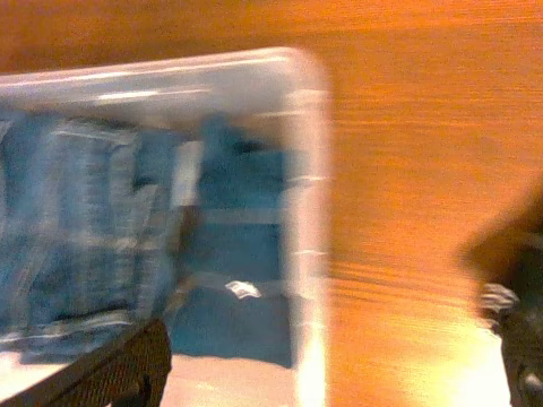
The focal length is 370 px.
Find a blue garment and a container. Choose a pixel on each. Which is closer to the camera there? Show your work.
Blue garment: at (67, 273), depth: about 32.9 cm
Container: at (260, 85), depth: about 29.7 cm
Comparison: 29.7 < 32.9
Closer to the camera: container
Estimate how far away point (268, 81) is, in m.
0.291
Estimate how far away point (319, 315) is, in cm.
39.0
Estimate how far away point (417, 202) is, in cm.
36.3
